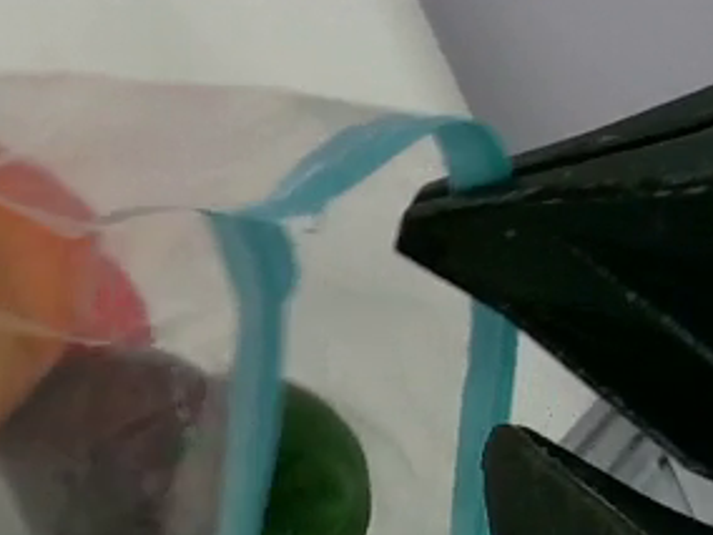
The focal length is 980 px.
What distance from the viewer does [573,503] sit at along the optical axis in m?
0.115

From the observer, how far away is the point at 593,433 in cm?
72.1

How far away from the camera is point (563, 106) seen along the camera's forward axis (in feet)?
2.439

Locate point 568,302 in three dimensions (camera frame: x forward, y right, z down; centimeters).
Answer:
(19.9, 4.0, 0.7)

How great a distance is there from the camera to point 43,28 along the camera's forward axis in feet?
1.465

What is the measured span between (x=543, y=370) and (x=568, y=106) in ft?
0.630

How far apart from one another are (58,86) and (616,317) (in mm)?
304

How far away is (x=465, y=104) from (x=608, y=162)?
1.958 feet

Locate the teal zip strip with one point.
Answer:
[249,383]

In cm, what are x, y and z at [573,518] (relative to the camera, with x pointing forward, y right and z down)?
(11.5, 2.4, 2.9)

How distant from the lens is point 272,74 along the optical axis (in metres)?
0.570

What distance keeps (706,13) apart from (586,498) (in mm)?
629

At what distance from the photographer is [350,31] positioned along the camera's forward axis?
64.7 cm

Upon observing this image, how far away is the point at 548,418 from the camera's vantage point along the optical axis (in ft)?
2.238

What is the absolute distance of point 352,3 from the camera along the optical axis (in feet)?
2.171

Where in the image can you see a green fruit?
(307, 493)
